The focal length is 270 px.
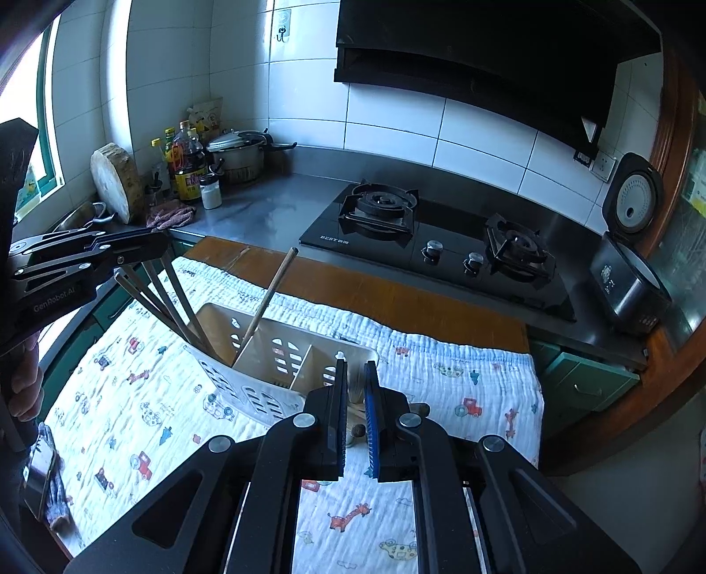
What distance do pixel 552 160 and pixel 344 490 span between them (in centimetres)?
106.9

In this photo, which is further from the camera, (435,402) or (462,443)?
(435,402)

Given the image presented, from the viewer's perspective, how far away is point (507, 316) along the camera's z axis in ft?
1.675

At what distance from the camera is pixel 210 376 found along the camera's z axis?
0.910 feet

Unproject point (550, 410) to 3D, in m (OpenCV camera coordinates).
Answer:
(0.623, 0.345, 0.636)

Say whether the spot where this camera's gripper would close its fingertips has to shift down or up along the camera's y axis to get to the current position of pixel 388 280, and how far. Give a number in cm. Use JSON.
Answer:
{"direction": "up", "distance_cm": 7.8}

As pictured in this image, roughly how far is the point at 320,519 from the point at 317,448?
0.871 feet

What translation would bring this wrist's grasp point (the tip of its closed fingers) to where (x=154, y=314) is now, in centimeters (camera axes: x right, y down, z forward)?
(-18.2, -2.4, 7.3)

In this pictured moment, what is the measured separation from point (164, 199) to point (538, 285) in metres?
1.200

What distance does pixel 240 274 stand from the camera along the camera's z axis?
52.4 centimetres

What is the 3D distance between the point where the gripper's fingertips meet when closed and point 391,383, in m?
0.268

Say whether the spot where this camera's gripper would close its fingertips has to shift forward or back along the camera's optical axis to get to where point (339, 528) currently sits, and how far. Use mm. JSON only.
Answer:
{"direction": "forward", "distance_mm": 99}

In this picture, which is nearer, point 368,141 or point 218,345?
point 218,345

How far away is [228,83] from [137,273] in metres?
0.859

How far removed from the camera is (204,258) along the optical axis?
1.817 feet

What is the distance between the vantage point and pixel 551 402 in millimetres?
612

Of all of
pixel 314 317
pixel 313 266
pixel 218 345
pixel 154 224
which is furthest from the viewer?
pixel 154 224

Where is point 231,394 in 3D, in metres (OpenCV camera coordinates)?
(-0.143, 0.110, 0.286)

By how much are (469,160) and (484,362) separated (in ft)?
2.353

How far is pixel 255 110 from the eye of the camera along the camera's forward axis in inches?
33.74

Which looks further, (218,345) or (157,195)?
(157,195)

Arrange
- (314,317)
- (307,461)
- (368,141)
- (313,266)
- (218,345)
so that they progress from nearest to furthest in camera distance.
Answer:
(307,461)
(218,345)
(314,317)
(313,266)
(368,141)

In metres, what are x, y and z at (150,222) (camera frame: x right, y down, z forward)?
(-0.640, -0.249, 0.662)

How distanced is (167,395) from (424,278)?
1.792 ft

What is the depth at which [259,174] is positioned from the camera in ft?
3.032

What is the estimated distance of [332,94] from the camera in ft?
2.485

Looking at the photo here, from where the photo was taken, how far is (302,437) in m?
0.071
